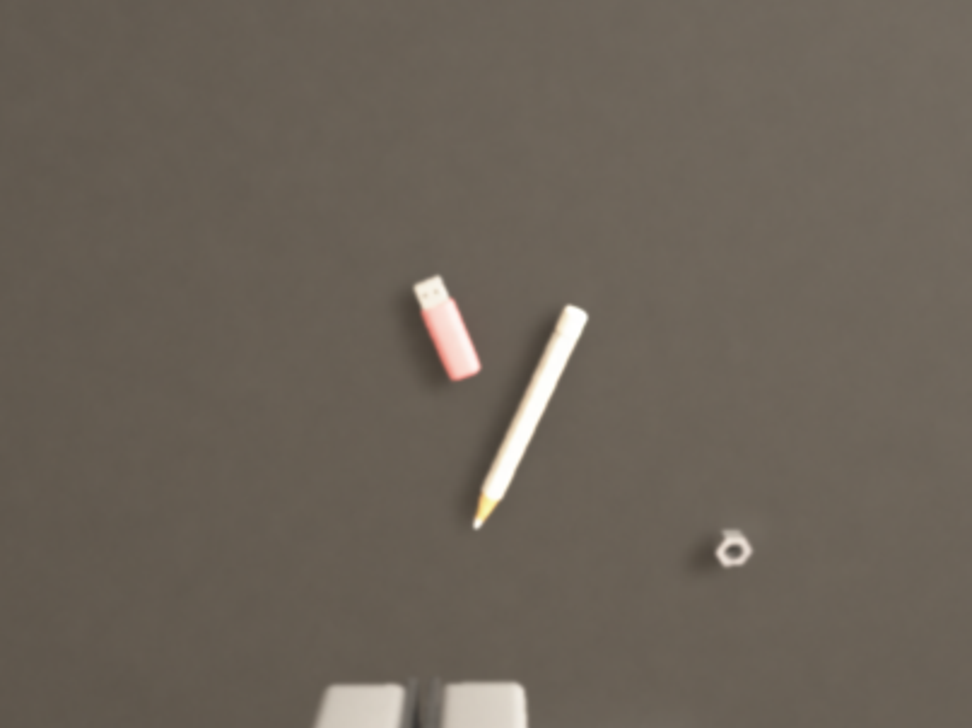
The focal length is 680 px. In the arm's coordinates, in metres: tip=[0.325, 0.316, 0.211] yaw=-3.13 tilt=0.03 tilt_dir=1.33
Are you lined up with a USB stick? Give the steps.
USB stick: at (447, 329)
Where the gripper would land: (471, 323)
Gap right in the picture ≈ -0.011 m
Gap up in the picture ≈ -0.001 m
Picture right, in the arm's axes = (cos(yaw), sin(yaw)) = (cos(-3.13), sin(-3.13)) = (-1.000, -0.012)
Picture up, in the arm's axes = (-sin(yaw), cos(yaw)) = (0.012, -1.000)
Move = gap right × picture right + gap up × picture up = -0.011 × (-1.000, -0.012) + (-0.001) × (0.012, -1.000) = (0.011, 0.001) m
New position = tip + move = (0.325, 0.316) + (0.011, 0.001) = (0.336, 0.317) m
Distance to move = √(0.011² + 0.001²) = 0.011 m
Lined up (within 0.02 m)? 0.011 < 0.02, so yes
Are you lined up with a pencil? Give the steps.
Pencil: at (531, 408)
Where the gripper would land: (471, 323)
Gap right in the picture ≈ 0.029 m
Gap up in the picture ≈ -0.040 m
Picture right, in the arm's axes = (cos(yaw), sin(yaw)) = (cos(-3.13), sin(-3.13)) = (-1.000, -0.012)
Picture up, in the arm's axes = (-sin(yaw), cos(yaw)) = (0.012, -1.000)
Move = gap right × picture right + gap up × picture up = 0.029 × (-1.000, -0.012) + (-0.040) × (0.012, -1.000) = (-0.029, 0.040) m
New position = tip + move = (0.325, 0.316) + (-0.029, 0.040) = (0.296, 0.356) m
Distance to move = √((-0.029)² + 0.040²) = 0.049 m
Lined up (within 0.02 m)? 0.049 ≥ 0.02, so no
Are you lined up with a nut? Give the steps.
Nut: at (727, 541)
Where the gripper would land: (471, 323)
Gap right in the picture ≈ 0.133 m
Gap up in the picture ≈ -0.117 m
Picture right, in the arm's axes = (cos(yaw), sin(yaw)) = (cos(-3.13), sin(-3.13)) = (-1.000, -0.012)
Picture up, in the arm's axes = (-sin(yaw), cos(yaw)) = (0.012, -1.000)
Move = gap right × picture right + gap up × picture up = 0.133 × (-1.000, -0.012) + (-0.117) × (0.012, -1.000) = (-0.134, 0.115) m
New position = tip + move = (0.325, 0.316) + (-0.134, 0.115) = (0.191, 0.431) m
Distance to move = √((-0.134)² + 0.115²) = 0.177 m
Lined up (within 0.02 m)? 0.177 ≥ 0.02, so no
